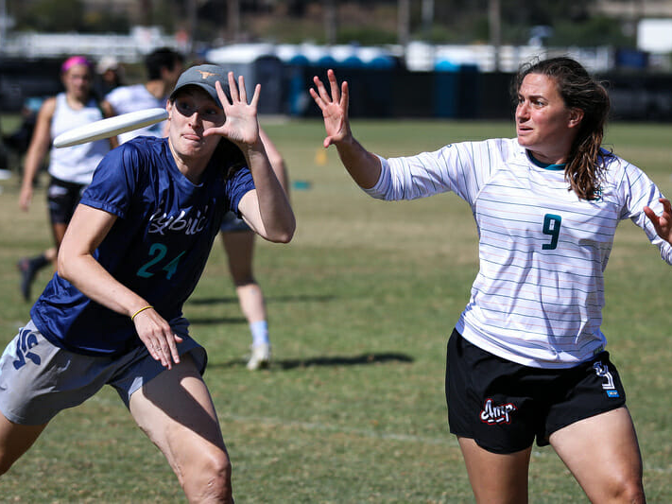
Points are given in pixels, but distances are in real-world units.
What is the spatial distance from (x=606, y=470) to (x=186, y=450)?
153cm

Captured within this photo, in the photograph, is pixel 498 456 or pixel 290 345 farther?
pixel 290 345

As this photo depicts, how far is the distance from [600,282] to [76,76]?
1216 centimetres

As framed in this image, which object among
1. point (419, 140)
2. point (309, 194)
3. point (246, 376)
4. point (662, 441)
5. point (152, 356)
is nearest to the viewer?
point (152, 356)

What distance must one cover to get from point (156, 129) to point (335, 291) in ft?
16.5

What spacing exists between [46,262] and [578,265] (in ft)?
46.0

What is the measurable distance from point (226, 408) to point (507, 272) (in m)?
6.29

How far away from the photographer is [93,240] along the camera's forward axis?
7765mm

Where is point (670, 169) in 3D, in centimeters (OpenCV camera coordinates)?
(871, -214, 5515)

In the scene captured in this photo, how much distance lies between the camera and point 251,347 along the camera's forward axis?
16.7 meters

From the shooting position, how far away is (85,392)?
8.54m

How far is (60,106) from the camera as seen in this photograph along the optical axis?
2032 centimetres

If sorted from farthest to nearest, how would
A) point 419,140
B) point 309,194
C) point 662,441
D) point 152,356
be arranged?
point 419,140
point 309,194
point 662,441
point 152,356

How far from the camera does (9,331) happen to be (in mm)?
18401

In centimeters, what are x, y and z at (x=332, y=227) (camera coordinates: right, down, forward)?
(-6, -39, 3366)

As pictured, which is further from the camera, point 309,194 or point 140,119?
point 309,194

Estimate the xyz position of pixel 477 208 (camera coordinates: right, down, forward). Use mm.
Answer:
(552, -169, 8256)

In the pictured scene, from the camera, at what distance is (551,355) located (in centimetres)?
791

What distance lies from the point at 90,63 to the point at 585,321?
43.0 ft

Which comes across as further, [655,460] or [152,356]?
[655,460]

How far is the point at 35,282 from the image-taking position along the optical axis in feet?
78.8

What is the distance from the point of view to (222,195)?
8486 millimetres

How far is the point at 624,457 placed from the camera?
7.56 m
